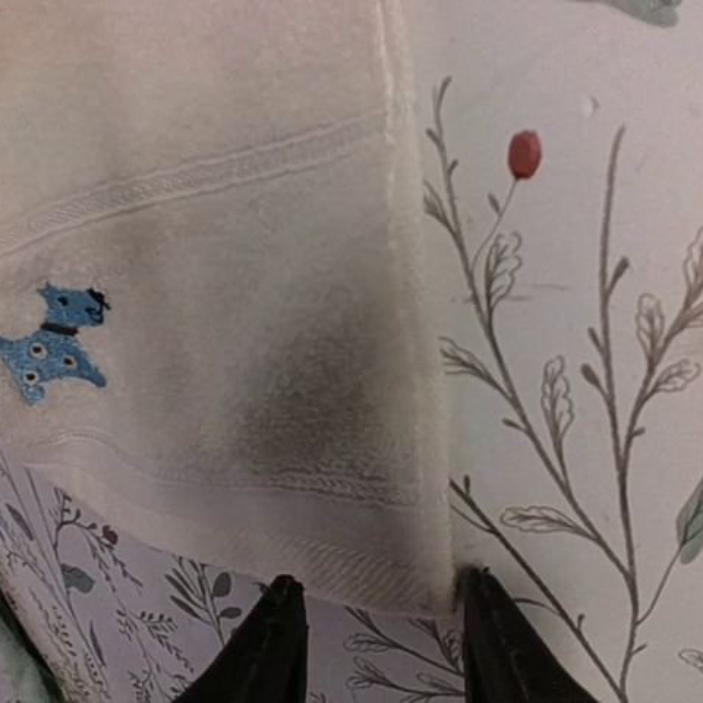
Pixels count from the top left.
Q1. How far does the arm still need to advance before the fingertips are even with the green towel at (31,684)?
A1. about 4 cm

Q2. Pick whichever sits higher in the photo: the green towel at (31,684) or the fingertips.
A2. the fingertips

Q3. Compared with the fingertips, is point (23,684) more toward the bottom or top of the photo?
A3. bottom

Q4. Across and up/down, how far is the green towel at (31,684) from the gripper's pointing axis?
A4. 25 cm to the left and 23 cm down

